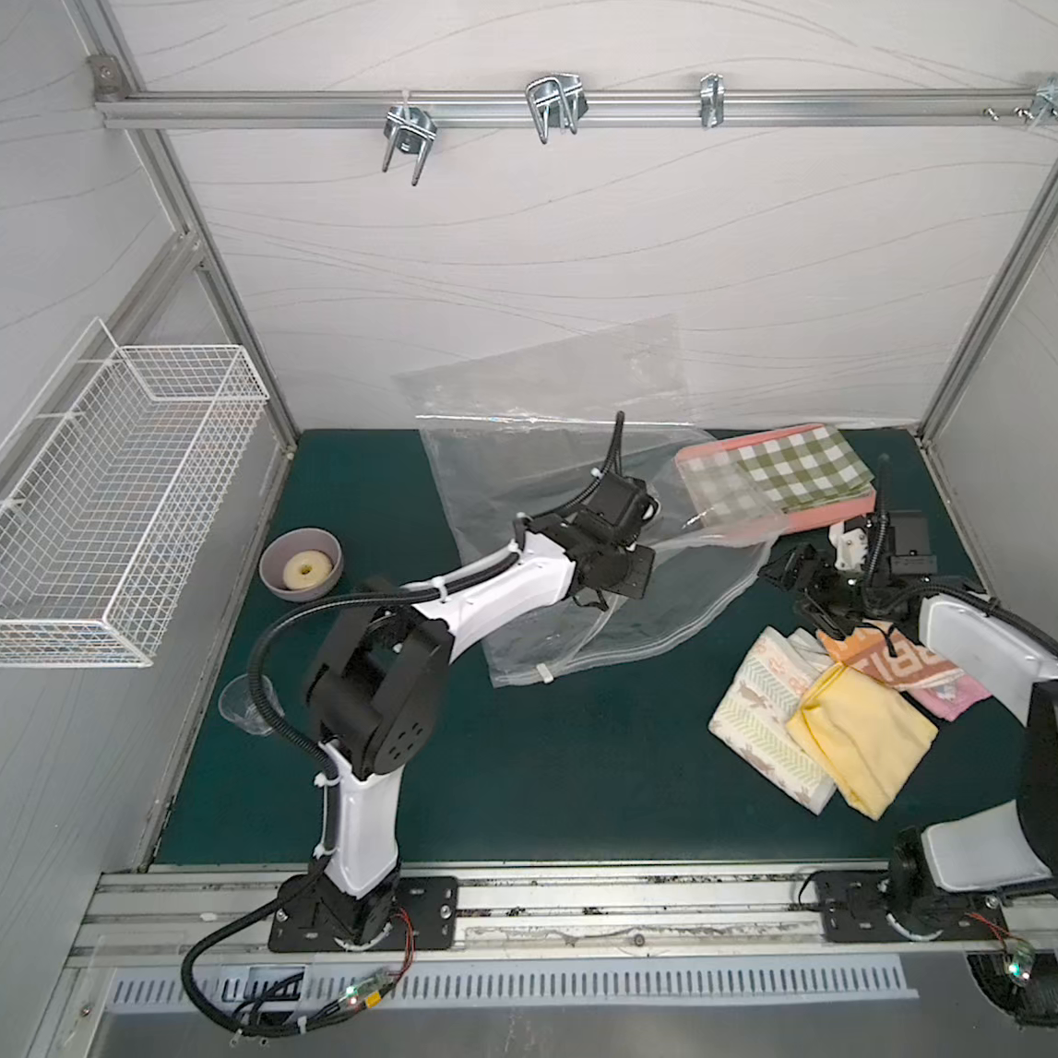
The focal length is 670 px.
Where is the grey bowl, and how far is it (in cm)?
(299, 566), 100.8 cm
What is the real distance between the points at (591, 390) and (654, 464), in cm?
17.7
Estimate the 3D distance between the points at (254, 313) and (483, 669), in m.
0.671
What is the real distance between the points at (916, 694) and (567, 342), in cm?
74.2
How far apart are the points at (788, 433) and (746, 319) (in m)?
0.230
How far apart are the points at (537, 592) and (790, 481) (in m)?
0.686
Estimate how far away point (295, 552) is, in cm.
101.1
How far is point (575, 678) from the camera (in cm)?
90.0
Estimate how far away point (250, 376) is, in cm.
79.3
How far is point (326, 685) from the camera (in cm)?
52.3
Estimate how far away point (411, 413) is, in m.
1.237
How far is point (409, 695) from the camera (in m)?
0.493
